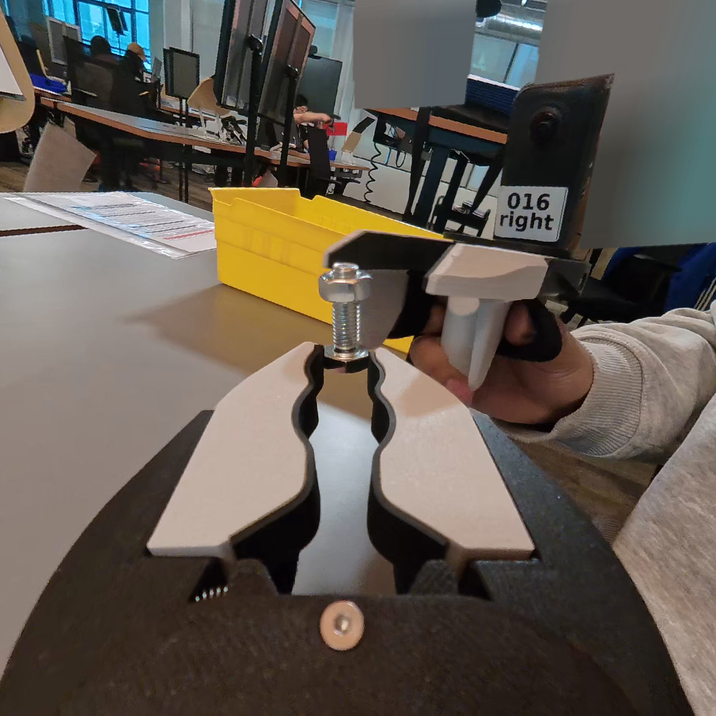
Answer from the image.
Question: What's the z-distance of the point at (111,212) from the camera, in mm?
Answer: 582 mm

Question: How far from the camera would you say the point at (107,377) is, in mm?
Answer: 256 mm

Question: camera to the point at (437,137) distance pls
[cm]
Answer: 156.4 cm

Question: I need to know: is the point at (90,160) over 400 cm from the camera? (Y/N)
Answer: N

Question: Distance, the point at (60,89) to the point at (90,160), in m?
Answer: 1.517 m

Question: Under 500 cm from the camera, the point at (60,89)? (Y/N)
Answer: Y

